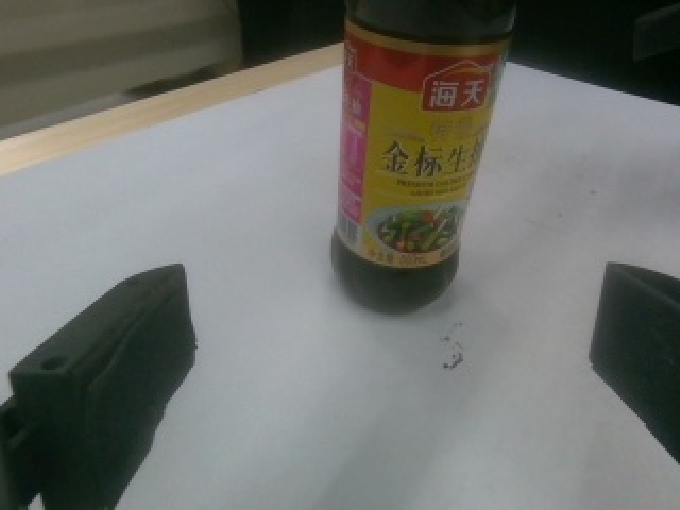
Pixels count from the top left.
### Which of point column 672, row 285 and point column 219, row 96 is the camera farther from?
point column 219, row 96

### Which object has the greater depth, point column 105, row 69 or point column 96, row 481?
point column 105, row 69

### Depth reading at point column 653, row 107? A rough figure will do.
47 centimetres

